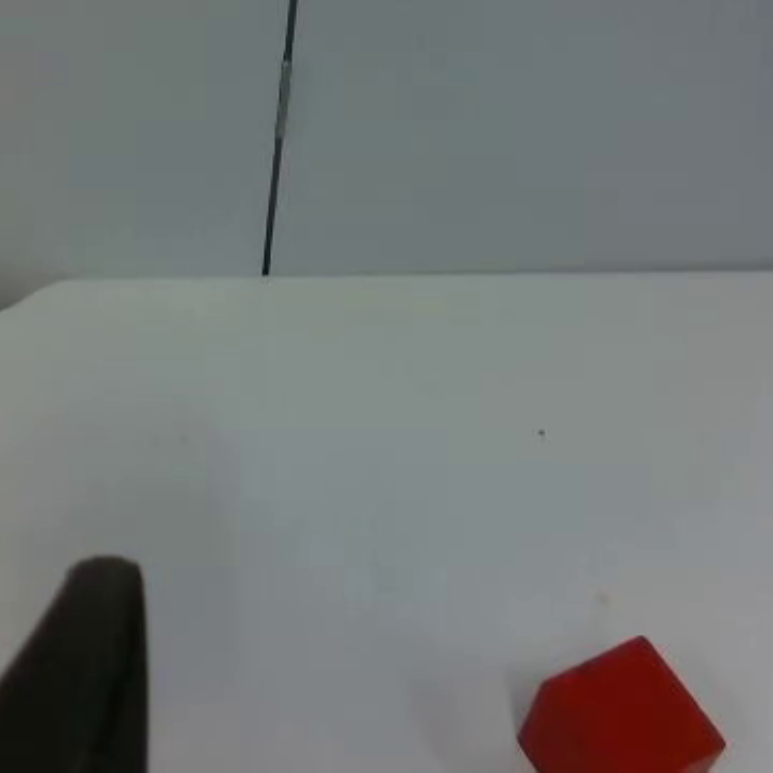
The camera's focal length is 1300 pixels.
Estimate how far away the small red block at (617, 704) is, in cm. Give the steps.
Real span ≈ 6.0 cm
Endpoints: (531, 704), (698, 704)
Span in pixels = 698 - 531 = 167 px
Distance from the camera = focal length · real span / span in pixels = 1300 · 6.0 / 167 = 46.7 cm
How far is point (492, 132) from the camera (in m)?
0.64
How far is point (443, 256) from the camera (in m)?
0.71
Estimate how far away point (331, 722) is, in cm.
53.0
